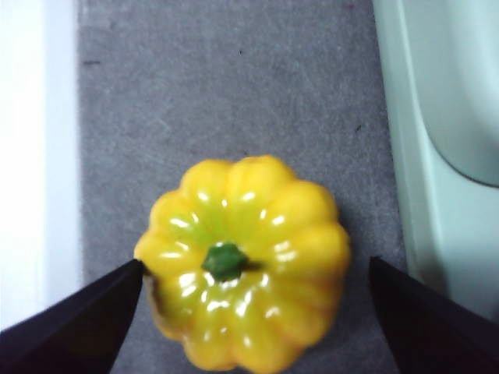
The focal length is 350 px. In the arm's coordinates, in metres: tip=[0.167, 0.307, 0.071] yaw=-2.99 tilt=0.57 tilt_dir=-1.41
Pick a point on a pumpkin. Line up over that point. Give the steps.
Pumpkin: pixel (244, 261)
Spot straight below the gripper: (258, 270)
Error right in the picture ≈ -0.004 m
Error up in the picture ≈ 0.004 m
Picture right, in the arm's axes = (cos(yaw), sin(yaw)) = (cos(-2.99), sin(-2.99)) = (-0.989, -0.151)
Picture up, in the arm's axes = (-sin(yaw), cos(yaw)) = (0.151, -0.989)
Move = error right × picture right + error up × picture up = -0.004 × (-0.989, -0.151) + 0.004 × (0.151, -0.989) = (0.005, -0.003) m
New position = tip + move = (0.167, 0.307) + (0.005, -0.003) = (0.172, 0.304) m
Length of the move = √(0.005² + (-0.003)²) = 0.006 m
Already lined up (within 0.02 m)? 0.006 < 0.02, so yes
